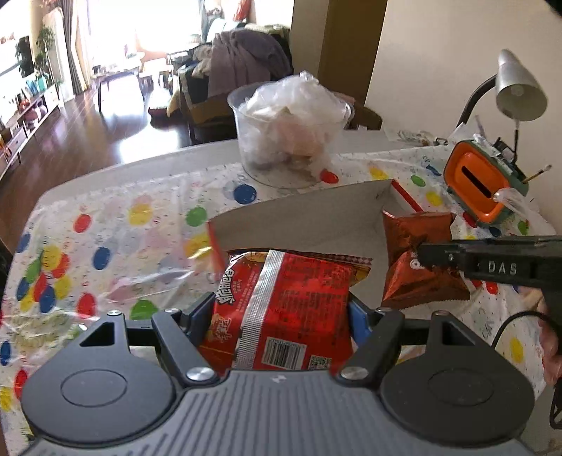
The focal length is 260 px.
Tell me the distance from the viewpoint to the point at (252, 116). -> The camera is 0.408 m from the point at (252, 116).
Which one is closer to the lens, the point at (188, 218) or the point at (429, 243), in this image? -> The point at (429, 243) is closer to the camera.
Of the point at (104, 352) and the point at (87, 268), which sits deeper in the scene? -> The point at (87, 268), it's more distant.
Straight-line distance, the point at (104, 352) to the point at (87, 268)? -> It's about 0.387 m.
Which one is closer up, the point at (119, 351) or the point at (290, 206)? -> The closer one is the point at (119, 351).
